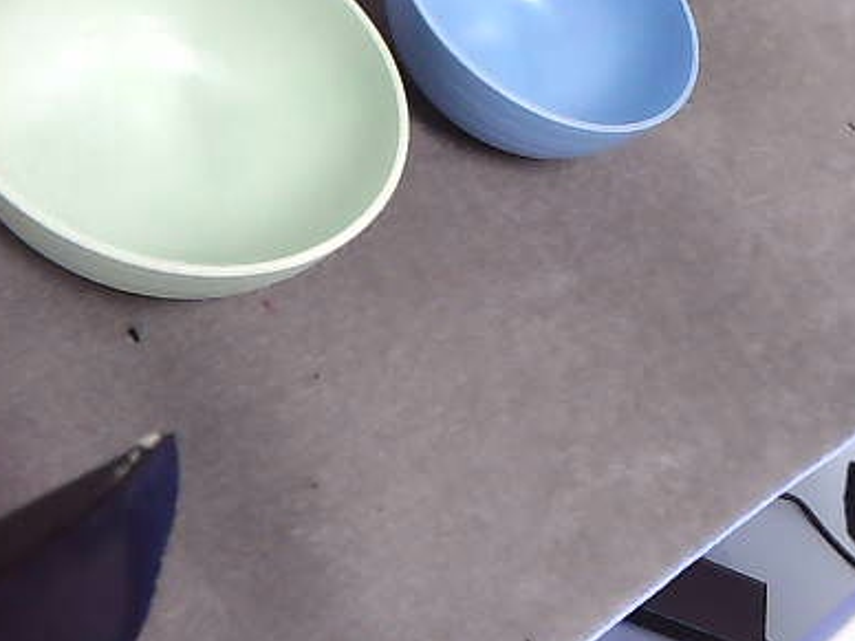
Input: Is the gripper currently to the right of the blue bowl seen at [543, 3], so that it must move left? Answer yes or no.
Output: no
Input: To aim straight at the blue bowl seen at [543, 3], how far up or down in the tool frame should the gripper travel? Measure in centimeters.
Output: 2 cm up in the tool frame.
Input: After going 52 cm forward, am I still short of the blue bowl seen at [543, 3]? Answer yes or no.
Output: no
